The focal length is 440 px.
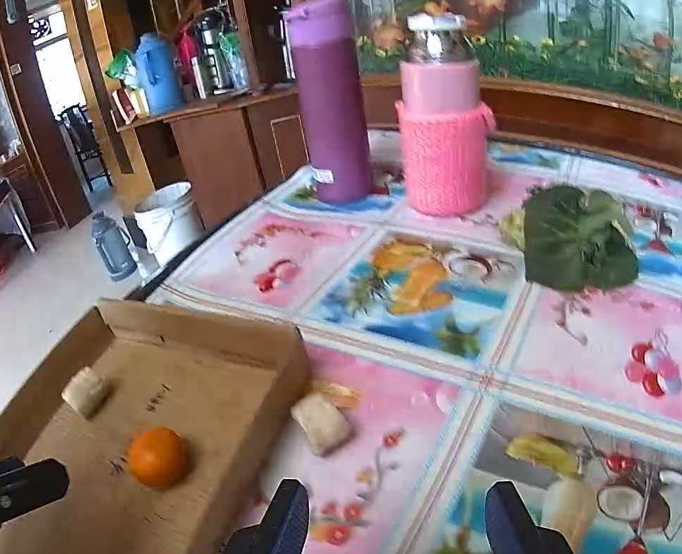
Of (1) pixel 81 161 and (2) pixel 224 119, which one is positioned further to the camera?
(1) pixel 81 161

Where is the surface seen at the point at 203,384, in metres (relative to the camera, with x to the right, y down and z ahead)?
(-0.091, 0.066, 0.267)

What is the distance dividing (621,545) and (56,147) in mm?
4010

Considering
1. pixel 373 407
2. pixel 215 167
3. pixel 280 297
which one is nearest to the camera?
pixel 373 407

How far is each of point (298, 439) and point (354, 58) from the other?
1.143 ft

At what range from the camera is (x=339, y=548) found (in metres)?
0.17

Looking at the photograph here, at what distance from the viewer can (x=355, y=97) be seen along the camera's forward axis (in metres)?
0.41

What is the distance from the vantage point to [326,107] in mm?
404

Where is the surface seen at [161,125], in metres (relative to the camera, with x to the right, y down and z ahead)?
(-0.878, -0.777, 1.920)

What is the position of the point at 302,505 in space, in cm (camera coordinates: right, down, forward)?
(-1.1, 5.9, 10.2)

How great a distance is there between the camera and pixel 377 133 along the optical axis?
61.4 centimetres

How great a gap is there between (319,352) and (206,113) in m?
1.42

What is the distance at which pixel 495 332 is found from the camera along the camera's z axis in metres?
0.26

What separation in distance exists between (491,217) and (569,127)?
84.9cm

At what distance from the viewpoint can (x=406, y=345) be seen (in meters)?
0.27

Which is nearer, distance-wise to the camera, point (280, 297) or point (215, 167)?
point (280, 297)

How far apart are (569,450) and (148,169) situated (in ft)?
7.09

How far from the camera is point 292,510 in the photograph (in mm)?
94

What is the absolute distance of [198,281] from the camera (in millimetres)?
383

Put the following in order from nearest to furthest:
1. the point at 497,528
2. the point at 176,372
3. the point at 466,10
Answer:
the point at 497,528
the point at 176,372
the point at 466,10

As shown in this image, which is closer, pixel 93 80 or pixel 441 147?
pixel 441 147

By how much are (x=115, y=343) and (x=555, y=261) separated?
353mm

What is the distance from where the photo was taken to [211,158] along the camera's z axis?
1569mm
